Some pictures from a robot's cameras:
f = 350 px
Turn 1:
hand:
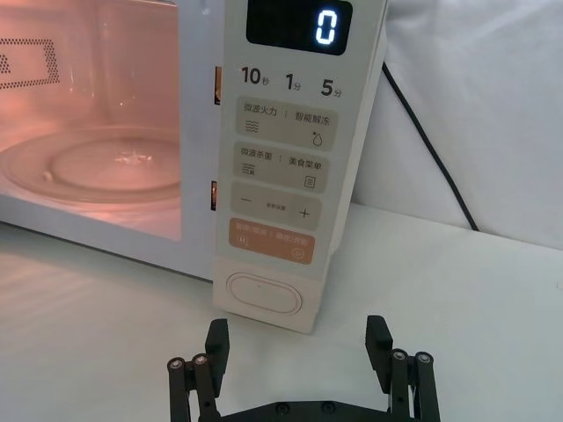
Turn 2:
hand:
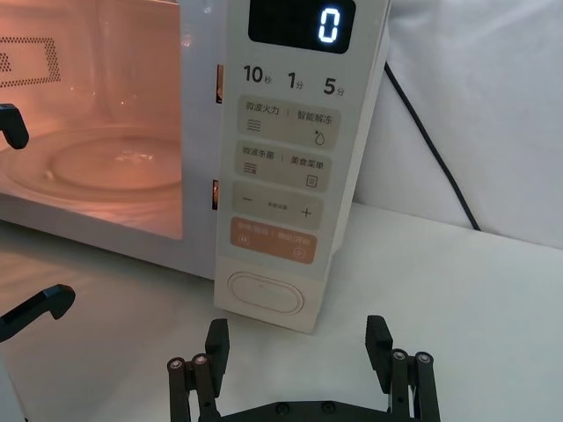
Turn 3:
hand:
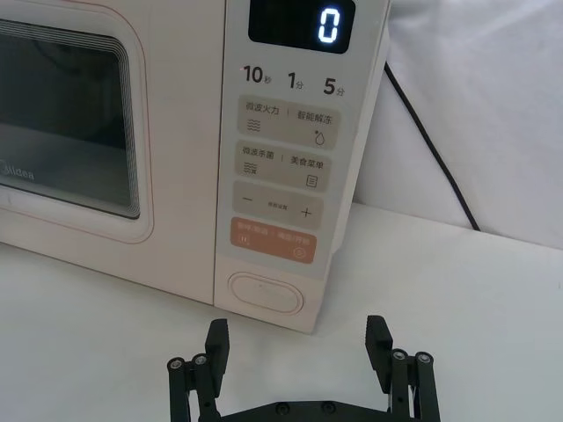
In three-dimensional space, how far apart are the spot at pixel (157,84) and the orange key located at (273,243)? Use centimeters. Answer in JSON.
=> {"estimate_cm": 12.3}
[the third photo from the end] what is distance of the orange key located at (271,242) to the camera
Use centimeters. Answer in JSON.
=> {"estimate_cm": 23.4}
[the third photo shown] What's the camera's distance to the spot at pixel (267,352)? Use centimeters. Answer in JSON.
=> {"estimate_cm": 26.0}
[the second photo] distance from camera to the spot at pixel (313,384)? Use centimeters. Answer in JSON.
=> {"estimate_cm": 24.0}
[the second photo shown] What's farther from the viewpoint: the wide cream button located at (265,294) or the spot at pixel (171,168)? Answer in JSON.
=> {"estimate": "spot at pixel (171,168)"}
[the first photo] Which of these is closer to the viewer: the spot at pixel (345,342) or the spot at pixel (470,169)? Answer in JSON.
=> {"estimate": "spot at pixel (345,342)"}
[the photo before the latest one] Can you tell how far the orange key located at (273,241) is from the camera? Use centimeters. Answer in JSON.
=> {"estimate_cm": 23.3}
